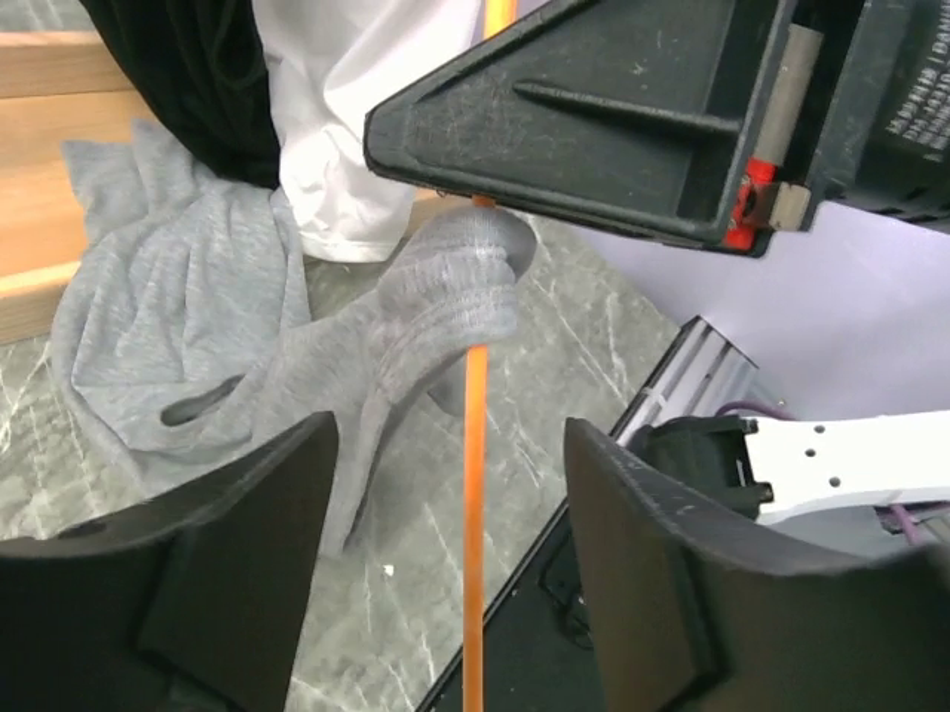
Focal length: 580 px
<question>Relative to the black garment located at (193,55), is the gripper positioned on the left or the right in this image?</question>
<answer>right</answer>
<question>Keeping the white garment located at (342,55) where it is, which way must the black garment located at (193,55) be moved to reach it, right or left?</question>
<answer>right</answer>
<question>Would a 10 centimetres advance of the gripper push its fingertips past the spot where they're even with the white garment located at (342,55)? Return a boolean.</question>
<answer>false</answer>
